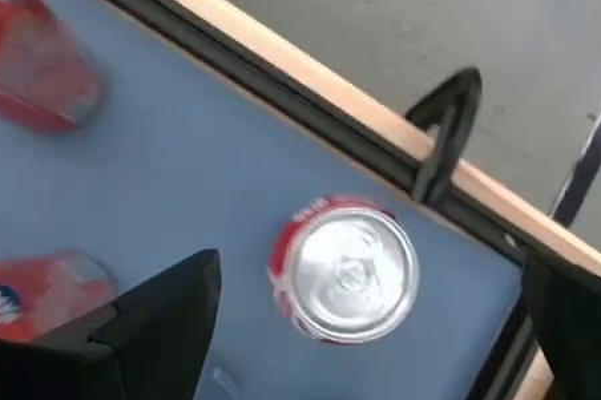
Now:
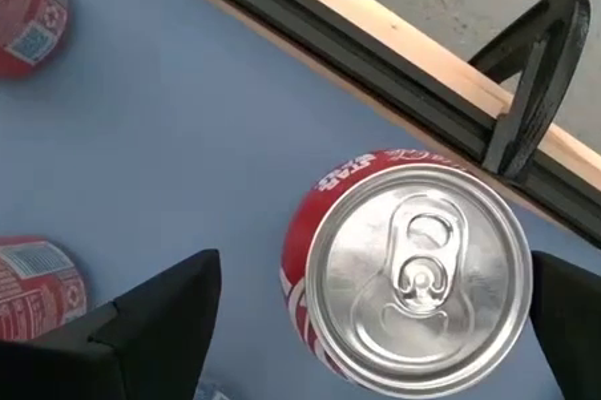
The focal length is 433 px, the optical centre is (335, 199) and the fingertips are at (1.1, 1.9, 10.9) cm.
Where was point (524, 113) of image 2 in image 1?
[440, 159]
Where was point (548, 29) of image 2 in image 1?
[456, 98]
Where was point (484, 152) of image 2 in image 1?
[412, 185]
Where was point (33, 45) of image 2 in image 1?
[79, 110]
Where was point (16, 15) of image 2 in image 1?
[68, 93]
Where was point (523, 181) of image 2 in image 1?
[441, 205]
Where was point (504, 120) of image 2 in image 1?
[426, 163]
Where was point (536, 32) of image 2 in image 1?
[450, 98]
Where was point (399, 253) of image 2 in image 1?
[342, 255]
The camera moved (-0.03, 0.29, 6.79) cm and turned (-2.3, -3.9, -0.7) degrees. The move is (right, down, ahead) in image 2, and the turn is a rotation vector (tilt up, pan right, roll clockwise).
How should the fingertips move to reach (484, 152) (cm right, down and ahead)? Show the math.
Same point in image 1: (412, 185)
Lens distortion: small
Without the rotation = (412, 185) rotated by (2.3, 3.9, 0.7) degrees = (443, 168)
Disparity in x = 443 − 484 = -41 px
Pixels from centre = 443 − 335 = 108 px
Depth = (focal length × move right − pixels from centre × move ahead) ÷ disparity = (433 × (-0.03) − 108 × 6.79) ÷ (-41) = (-12.99 − 733.32) ÷ (-41) = -746.31 ÷ (-41) = 18.2 cm
Right of the camera = (x − centre x) × depth ÷ focal length = (484 − 335) × 18.2 ÷ 433 = 6.3 cm
Down from the camera = (y − centre y) × depth ÷ focal length = (152 − 199) × 18.2 ÷ 433 = -2.0 cm
From the fingertips = (right, down, depth) − fingertips = (6.3, -2.0, 18.2) − (1.1, 1.9, 10.9) = (5.2, -3.9, 7.3) cm
Would the fingertips close on that exact spot? no
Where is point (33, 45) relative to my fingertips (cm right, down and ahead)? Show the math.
Same point in image 1: (79, 110)
Lens distortion: small
Without the rotation = (79, 110) rotated by (2.3, 3.9, 0.7) degrees = (116, 92)
Disparity in x = 116 − 33 = 83 px
Pixels from centre = 116 − 335 = -219 px
Depth = (focal length × move right − pixels from centre × move ahead) ÷ disparity = (433 × (-0.03) − (-219) × 6.79) ÷ 83 = (-12.99 − (-1487.01)) ÷ 83 = 1474.02 ÷ 83 = 17.8 cm
Right of the camera ≈ -12.6 cm
Down from the camera ≈ -6.4 cm
From the fingertips = (right, down, depth) − fingertips = (-12.6, -6.4, 17.8) − (1.1, 1.9, 10.9) = (-13.7, -8.3, 6.9) cm
Would the fingertips close on that exact spot? no
